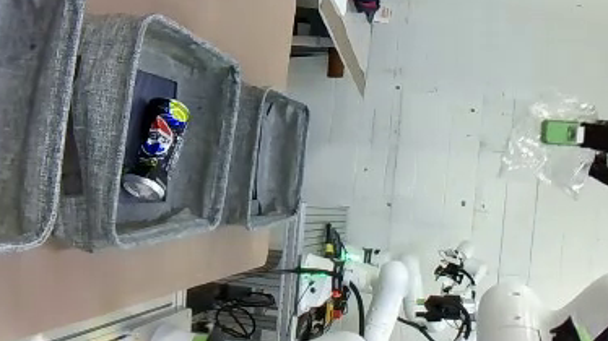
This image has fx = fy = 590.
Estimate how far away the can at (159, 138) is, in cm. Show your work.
Real span ≈ 12.2 cm
Endpoints: (139, 199), (173, 99)
Apparent span = sqrt((173 - 139)^2 + (199 - 99)^2) = 106 px
Distance = focal length * real span / apparent span = 590 * 12.2 / 106 = 67.9 cm
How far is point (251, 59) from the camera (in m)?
1.012
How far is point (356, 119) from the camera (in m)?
3.715
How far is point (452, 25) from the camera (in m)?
3.636
